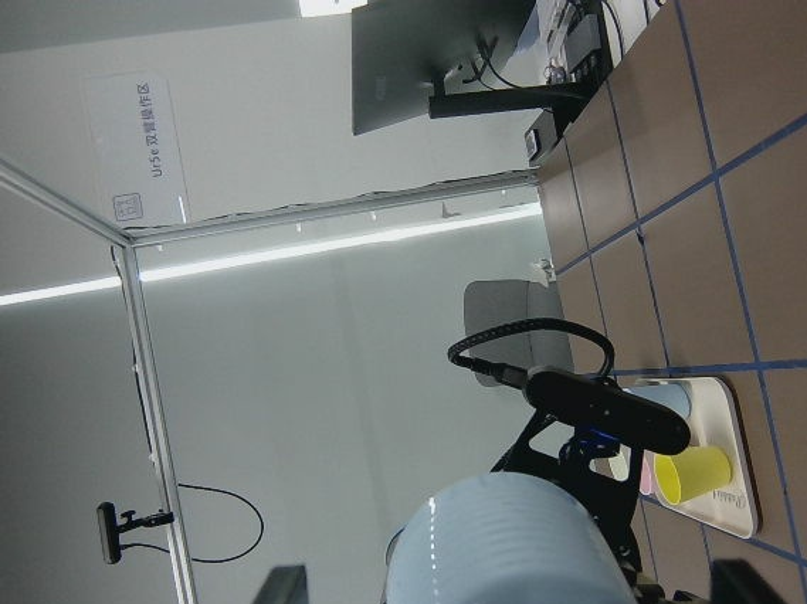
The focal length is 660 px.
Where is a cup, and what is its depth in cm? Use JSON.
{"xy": [698, 471], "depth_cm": 89.4}
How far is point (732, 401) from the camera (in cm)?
86.5
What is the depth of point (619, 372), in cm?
123.8
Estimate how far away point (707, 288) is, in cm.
88.2
